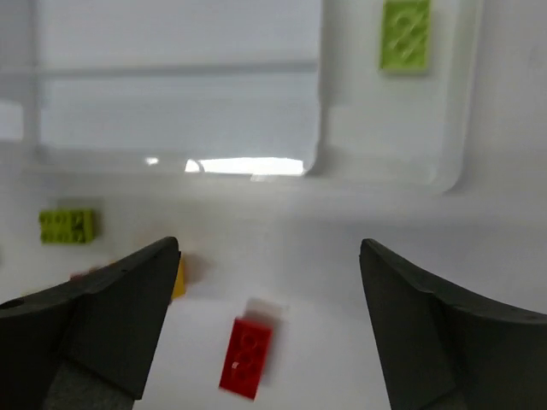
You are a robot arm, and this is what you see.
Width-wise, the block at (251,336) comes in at 3 cm.
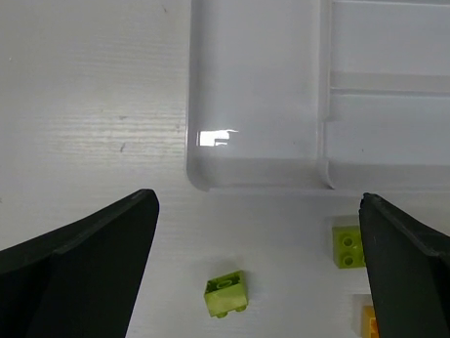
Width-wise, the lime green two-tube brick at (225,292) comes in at 3 cm.
